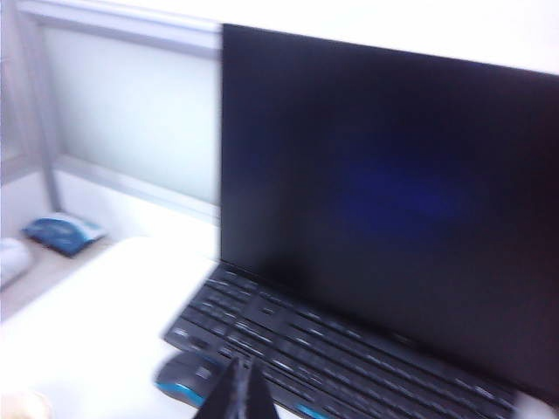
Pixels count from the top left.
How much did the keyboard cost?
The photo can't show what the keyboard cost.
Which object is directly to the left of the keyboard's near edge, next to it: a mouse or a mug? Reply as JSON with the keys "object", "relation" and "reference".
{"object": "mouse", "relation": "next to", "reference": "keyboard"}
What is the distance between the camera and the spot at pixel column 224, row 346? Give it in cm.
Around 52.8 cm
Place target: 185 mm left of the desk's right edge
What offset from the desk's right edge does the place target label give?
185 mm
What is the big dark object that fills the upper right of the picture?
It is a black screen that appears to be switched off.
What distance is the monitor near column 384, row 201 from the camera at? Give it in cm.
Around 40.1 cm
